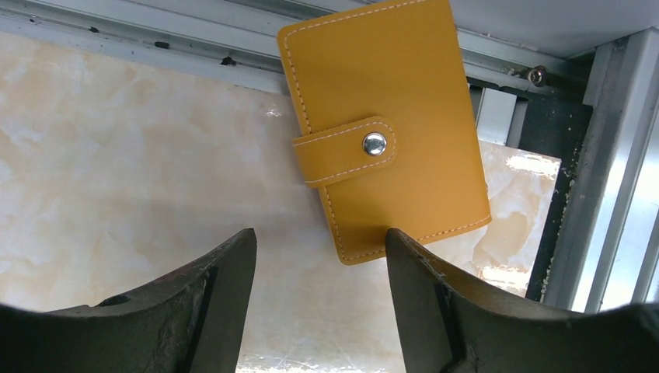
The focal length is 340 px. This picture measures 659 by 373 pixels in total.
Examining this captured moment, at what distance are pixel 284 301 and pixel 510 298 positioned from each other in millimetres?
112

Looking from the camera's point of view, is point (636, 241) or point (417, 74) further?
point (636, 241)

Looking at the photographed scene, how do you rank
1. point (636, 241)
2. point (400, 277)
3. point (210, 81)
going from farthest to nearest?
point (636, 241) → point (210, 81) → point (400, 277)

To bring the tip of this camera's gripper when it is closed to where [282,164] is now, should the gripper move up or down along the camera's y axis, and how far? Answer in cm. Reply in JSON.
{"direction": "up", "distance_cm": 3.2}

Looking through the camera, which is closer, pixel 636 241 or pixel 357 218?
pixel 357 218

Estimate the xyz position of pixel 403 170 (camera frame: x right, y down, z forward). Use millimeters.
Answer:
(32, -8, 144)

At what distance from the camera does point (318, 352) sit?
170 millimetres

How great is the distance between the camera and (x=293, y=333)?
166 millimetres

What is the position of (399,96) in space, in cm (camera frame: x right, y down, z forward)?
(2.9, -3.8, 13.9)

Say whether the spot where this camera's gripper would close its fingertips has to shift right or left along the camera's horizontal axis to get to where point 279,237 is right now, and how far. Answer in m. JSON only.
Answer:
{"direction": "left", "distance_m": 0.020}

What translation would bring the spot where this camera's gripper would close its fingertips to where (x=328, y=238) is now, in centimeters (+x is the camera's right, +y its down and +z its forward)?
(0.3, 0.3, 1.3)

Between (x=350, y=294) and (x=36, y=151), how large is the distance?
0.497 feet

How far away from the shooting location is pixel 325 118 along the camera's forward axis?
0.14 meters

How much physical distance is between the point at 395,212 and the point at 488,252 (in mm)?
67

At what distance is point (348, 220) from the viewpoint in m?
0.14

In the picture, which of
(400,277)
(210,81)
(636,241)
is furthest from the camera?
(636,241)

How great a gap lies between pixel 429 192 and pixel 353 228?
0.04 metres

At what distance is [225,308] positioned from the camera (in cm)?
10.3

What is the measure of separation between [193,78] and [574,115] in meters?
0.21

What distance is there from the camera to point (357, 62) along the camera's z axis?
134 mm

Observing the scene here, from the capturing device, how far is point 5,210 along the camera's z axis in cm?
13.8

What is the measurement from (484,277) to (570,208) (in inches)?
2.81

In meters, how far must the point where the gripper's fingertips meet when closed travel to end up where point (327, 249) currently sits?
0.02

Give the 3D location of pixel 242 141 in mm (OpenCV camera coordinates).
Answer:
(-39, -21, 149)

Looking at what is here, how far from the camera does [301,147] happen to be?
0.439ft

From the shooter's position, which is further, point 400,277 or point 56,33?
point 56,33

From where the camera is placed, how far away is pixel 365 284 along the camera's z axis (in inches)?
6.64
